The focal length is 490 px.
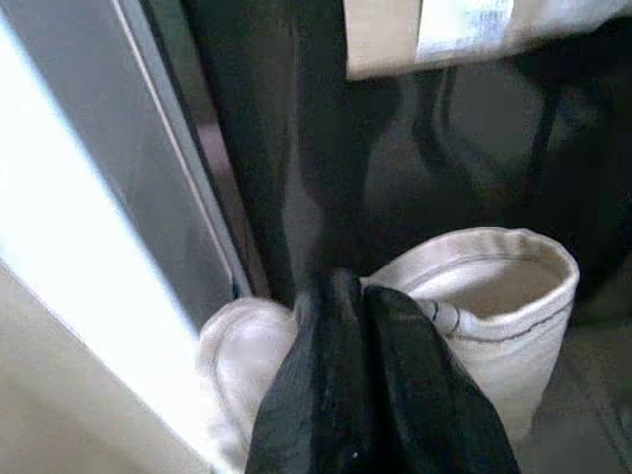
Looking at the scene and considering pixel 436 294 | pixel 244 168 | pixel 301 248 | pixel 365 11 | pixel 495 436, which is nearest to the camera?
pixel 495 436

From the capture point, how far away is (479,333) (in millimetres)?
101

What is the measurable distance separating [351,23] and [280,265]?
0.368m

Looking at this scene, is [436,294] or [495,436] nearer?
[495,436]

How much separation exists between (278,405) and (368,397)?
0.012 meters

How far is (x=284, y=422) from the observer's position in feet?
0.207

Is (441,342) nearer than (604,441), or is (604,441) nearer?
(441,342)

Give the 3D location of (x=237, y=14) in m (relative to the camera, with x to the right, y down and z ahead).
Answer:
(-0.061, -0.171, 0.375)

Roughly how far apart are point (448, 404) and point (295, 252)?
57.3 cm

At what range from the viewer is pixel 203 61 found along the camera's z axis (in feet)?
1.317

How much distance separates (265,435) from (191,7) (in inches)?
14.74

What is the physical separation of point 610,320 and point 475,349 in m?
0.884

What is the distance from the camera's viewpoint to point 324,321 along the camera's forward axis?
78 mm

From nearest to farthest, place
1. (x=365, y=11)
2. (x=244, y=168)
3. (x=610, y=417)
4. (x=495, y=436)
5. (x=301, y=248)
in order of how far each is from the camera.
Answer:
(x=495, y=436)
(x=365, y=11)
(x=244, y=168)
(x=301, y=248)
(x=610, y=417)

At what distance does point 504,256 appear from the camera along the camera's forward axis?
0.123 metres

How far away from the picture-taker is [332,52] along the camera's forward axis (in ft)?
1.323

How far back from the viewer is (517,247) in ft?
0.400

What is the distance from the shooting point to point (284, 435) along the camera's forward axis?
0.062m

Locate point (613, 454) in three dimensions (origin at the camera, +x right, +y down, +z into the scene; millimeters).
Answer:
(461, 337, 739)

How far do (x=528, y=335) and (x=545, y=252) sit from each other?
0.023m

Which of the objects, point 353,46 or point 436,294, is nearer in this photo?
point 436,294

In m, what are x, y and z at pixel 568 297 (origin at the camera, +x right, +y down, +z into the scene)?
(0.056, 0.014, 0.107)

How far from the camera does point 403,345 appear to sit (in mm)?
72
